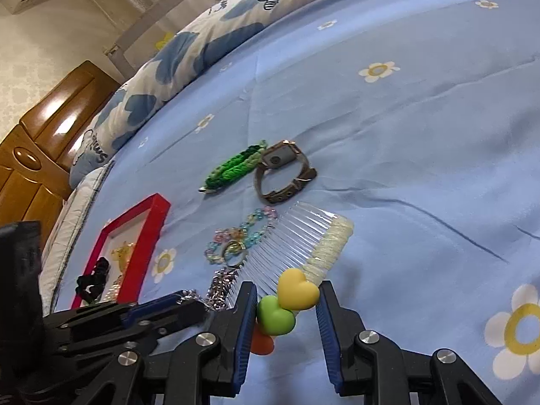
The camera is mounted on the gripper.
Question: how wide would u say the brown wristwatch seen at 284,152 is
Report lengths in m.
Answer: 0.057 metres

Question: Distance of the brown wristwatch seen at 284,152 from the lens (m)?
Answer: Somewhere near 0.254 metres.

Question: Estimate the camera's range to the pillow seen at 65,231. Report lengths in m.
Answer: It's 0.622 metres away.

